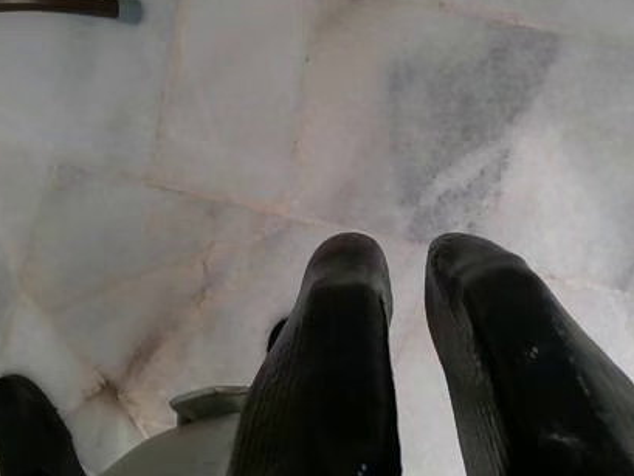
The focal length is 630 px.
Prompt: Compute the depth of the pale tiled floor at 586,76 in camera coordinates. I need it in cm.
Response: Looking through the camera, the pale tiled floor at 586,76 is about 65.2 centimeters away.

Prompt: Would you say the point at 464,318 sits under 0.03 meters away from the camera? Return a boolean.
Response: False

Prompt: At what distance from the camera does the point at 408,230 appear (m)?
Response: From the viewpoint of this photo, the point at 408,230 is 0.658 meters away.

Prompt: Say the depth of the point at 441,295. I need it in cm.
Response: In camera coordinates, the point at 441,295 has a depth of 8.4 centimeters.

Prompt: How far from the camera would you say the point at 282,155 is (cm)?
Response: In this image, the depth of the point at 282,155 is roughly 67.3 centimeters.

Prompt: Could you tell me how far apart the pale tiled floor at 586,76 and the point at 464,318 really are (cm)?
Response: The distance from the pale tiled floor at 586,76 to the point at 464,318 is 66.4 centimeters.

